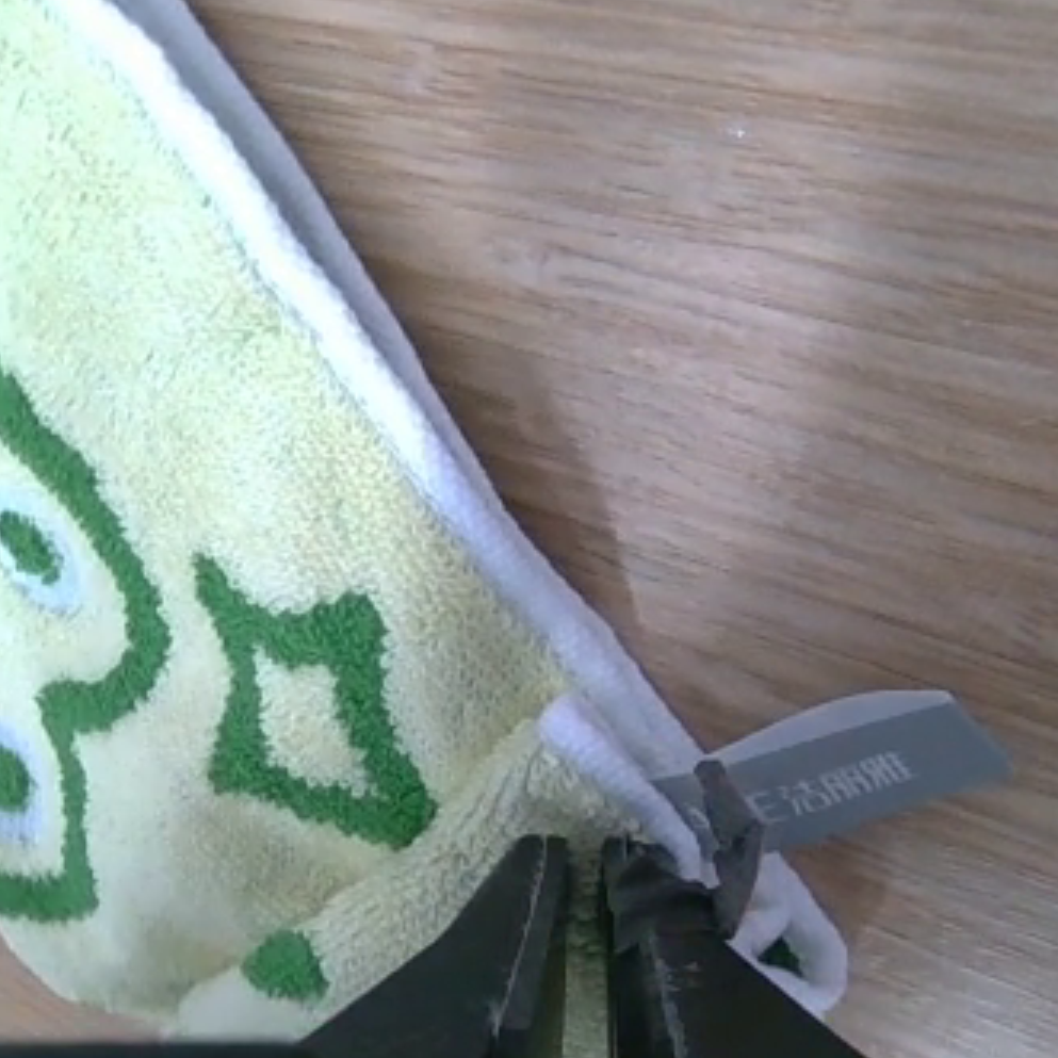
the grey tag width across: 0.013 metres
longest side of the grey tag: 0.027 metres
nearer item, the towel @ column 116, row 516 vs the grey tag: the grey tag
